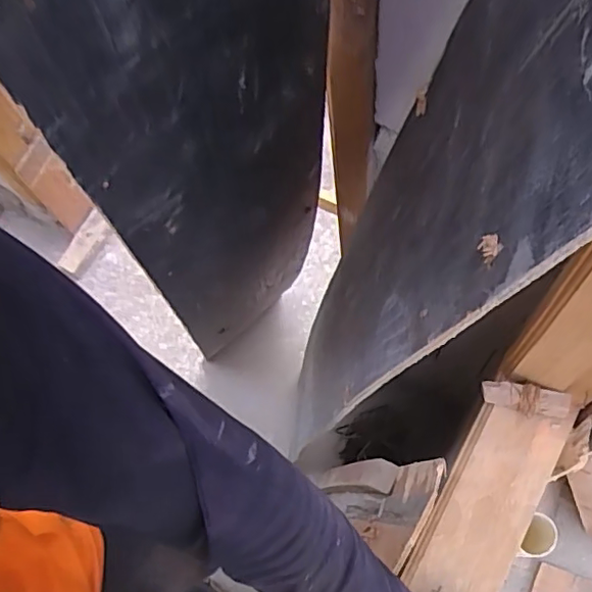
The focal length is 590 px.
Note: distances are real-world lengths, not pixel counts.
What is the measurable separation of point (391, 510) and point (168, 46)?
49.7 cm

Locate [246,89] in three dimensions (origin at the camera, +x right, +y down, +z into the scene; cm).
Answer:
(-3.3, -15.4, 51.9)

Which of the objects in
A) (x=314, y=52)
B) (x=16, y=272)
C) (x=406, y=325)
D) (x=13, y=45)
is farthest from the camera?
(x=314, y=52)

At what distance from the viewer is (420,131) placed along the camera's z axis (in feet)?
1.750

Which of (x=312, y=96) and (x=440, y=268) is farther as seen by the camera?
(x=312, y=96)

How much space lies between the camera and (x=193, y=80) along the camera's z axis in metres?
0.462

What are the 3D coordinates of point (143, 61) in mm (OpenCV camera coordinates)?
(-88, -136, 415)

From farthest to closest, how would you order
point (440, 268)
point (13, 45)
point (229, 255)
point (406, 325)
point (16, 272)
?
1. point (229, 255)
2. point (406, 325)
3. point (440, 268)
4. point (13, 45)
5. point (16, 272)

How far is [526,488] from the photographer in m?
0.611

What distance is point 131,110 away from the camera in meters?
0.438

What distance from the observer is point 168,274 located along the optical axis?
651 millimetres

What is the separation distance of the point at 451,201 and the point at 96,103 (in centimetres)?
22.8

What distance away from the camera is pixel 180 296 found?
72.2 cm

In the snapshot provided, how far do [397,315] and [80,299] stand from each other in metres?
0.283

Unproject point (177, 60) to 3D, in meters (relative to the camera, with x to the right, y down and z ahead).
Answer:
(-0.071, -0.144, 0.436)

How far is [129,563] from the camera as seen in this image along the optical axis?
0.537 m

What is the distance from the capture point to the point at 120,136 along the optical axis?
448 mm

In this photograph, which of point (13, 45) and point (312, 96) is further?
point (312, 96)

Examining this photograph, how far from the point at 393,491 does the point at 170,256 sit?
382 mm

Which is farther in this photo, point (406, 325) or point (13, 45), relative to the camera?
point (406, 325)

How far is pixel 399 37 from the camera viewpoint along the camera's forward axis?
0.560m

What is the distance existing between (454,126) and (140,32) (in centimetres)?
20.3

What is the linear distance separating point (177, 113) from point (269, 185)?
0.685 ft
